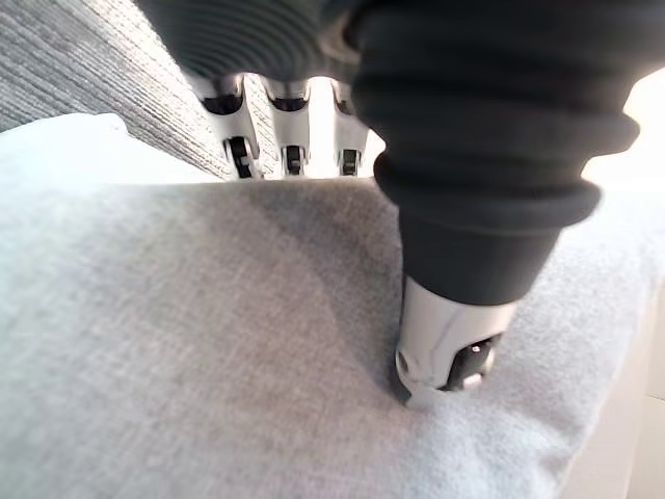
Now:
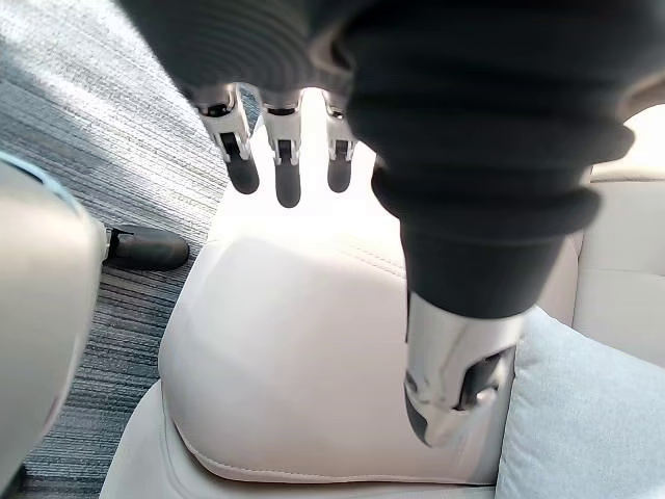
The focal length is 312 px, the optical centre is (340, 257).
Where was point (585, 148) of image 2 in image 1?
on the gripper
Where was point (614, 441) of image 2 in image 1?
out of view
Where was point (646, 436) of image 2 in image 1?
out of view
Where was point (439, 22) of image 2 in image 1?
on the gripper
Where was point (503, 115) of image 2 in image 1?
on the gripper
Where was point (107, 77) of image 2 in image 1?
out of view
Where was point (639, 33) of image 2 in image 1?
on the gripper
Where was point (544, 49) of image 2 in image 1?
on the gripper
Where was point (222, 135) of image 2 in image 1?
on the gripper
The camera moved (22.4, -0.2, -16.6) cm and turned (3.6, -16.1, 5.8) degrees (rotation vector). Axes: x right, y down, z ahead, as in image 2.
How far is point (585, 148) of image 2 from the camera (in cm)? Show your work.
In image 1: it moves with the camera, so can't triangulate
Depth ≈ 5.8 cm
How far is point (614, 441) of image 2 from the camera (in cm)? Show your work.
In image 1: out of view, so can't triangulate
Depth ≈ 32.8 cm
